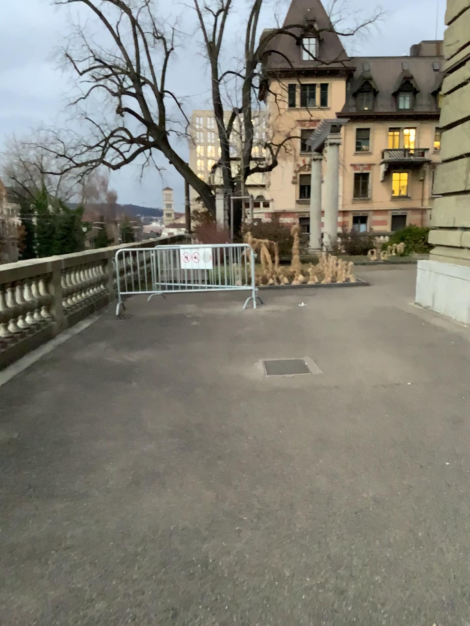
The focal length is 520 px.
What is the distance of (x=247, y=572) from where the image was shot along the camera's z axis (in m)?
2.22

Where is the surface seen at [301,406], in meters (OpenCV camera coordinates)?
(0.55, 0.82, 4.24)

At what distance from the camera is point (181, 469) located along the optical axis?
10.5ft

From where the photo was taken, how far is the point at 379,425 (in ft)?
12.3

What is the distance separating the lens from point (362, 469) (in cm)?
308

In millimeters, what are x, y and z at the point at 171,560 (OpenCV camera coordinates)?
(-280, 1137, 2326)

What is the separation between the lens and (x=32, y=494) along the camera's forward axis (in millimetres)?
2979

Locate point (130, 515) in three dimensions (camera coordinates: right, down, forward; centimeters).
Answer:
(-54, 109, 270)

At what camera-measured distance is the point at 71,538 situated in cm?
253

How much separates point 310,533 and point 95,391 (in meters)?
2.90

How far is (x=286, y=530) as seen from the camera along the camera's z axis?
250cm

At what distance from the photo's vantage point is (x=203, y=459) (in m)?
3.33

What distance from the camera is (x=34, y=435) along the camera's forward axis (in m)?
3.85

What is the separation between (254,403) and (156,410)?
2.67ft

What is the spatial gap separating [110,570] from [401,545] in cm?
131

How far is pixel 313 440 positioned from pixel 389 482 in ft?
2.34
